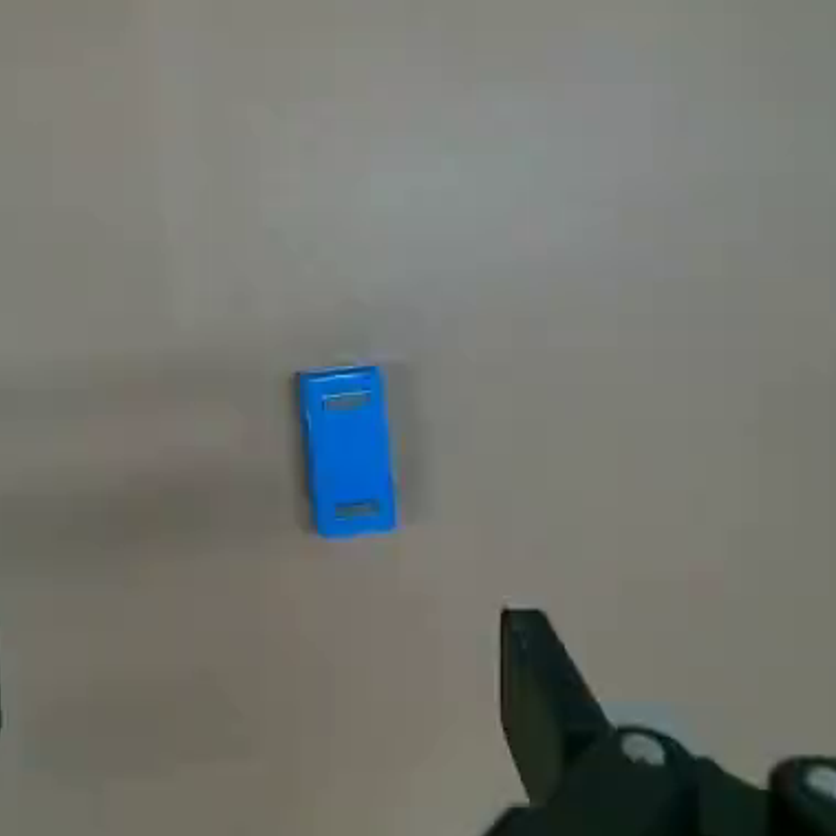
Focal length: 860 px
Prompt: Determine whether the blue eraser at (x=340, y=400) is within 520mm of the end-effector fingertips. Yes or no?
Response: yes

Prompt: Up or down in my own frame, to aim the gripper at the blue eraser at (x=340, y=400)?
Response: down

